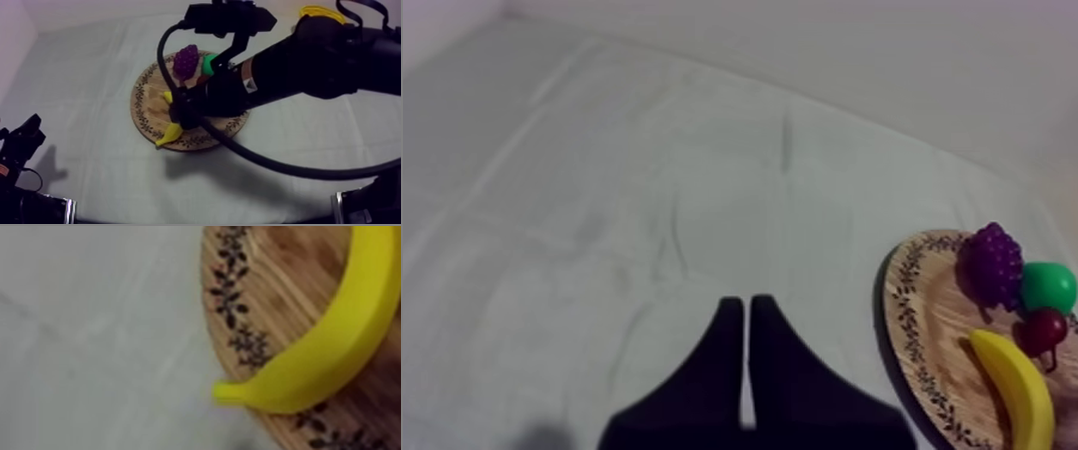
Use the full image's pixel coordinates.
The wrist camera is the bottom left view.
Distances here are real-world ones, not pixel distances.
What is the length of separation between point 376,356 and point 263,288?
76mm

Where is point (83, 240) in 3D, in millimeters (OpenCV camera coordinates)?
(-87, -72, 405)

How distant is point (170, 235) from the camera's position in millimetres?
371

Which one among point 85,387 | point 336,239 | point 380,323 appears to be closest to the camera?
point 380,323

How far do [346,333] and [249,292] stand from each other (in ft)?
0.254

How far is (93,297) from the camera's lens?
0.387 meters

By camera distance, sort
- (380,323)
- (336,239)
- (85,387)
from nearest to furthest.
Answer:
(380,323) → (336,239) → (85,387)

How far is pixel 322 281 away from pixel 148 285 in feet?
0.385

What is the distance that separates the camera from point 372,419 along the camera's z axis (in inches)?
10.89

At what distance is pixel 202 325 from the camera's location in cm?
34.3

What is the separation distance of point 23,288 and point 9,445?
0.120 meters

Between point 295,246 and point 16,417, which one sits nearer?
point 295,246

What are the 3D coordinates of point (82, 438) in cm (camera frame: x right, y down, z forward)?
(-8.0, 6.6, 36.4)

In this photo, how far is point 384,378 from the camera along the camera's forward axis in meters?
0.282

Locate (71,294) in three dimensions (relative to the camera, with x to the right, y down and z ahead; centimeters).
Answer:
(-9.4, -3.3, 39.8)

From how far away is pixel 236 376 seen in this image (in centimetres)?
31.1

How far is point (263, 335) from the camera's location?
12.31 inches

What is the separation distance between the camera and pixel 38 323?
40.7cm

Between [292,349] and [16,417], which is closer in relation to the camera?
[292,349]

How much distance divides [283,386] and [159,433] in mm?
100

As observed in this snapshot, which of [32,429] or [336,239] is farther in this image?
[32,429]

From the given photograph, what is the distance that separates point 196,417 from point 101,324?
0.099 meters

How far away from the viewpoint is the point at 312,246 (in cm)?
32.0
